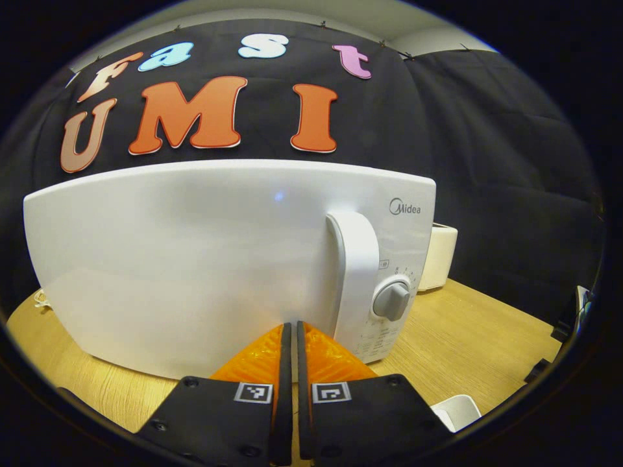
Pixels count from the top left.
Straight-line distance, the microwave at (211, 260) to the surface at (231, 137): 54.4cm.
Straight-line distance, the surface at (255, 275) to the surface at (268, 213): 4.7cm.
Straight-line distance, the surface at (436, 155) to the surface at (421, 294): 60.0cm.
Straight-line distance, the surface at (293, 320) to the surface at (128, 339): 16.2cm.
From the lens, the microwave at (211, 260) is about 11.8cm away.
